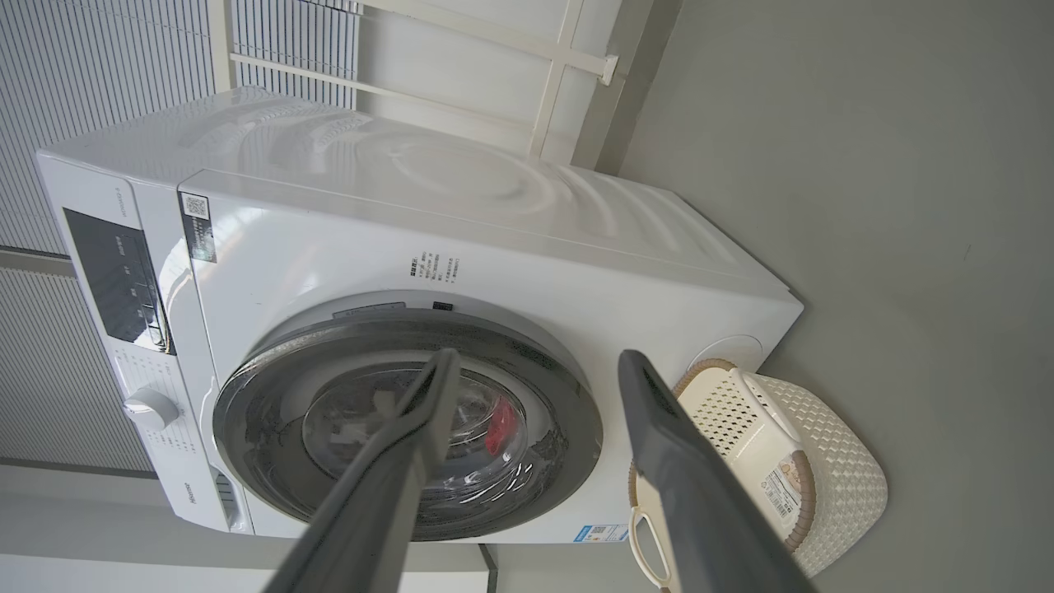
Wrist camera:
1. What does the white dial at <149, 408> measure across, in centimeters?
6 centimeters
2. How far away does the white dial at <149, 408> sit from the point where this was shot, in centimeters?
47 centimeters
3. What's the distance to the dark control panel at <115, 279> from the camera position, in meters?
0.40 meters
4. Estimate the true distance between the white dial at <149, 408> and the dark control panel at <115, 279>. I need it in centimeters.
17 centimeters
